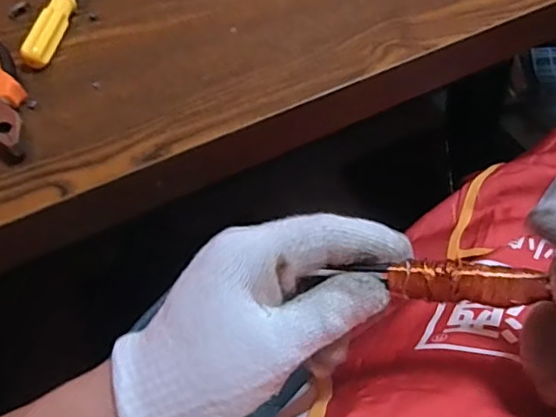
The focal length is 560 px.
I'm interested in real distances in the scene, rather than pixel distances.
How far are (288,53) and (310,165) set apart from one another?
0.816m

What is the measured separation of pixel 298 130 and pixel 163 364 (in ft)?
0.781

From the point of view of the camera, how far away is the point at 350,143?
1275 mm

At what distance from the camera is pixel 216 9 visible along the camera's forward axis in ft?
1.698

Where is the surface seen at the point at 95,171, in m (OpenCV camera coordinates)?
(-0.122, -0.024, 0.401)

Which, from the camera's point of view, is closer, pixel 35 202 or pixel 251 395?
pixel 251 395

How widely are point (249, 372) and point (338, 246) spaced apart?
0.237 ft

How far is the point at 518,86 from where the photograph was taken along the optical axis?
1364 mm

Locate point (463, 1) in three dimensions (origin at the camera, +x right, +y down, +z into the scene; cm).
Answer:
(16.0, -17.6, 47.2)

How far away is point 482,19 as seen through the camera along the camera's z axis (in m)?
0.451

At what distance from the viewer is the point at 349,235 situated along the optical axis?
0.872ft

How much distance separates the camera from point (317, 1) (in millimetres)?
498

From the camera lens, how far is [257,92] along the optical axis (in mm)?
433

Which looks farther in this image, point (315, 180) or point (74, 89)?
point (315, 180)

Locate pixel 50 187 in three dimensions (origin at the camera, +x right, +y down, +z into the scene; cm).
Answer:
(-15.1, -1.3, 40.0)

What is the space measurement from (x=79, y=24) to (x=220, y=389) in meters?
0.380

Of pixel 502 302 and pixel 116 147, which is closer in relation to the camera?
pixel 502 302

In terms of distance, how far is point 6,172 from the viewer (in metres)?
0.414

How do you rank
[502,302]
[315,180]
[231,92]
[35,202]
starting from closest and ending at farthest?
[502,302] < [35,202] < [231,92] < [315,180]

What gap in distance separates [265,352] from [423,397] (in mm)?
91

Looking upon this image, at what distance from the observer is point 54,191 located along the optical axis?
1.307 ft

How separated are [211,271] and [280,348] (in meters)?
0.049

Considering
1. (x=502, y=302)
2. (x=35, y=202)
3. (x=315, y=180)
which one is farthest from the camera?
(x=315, y=180)
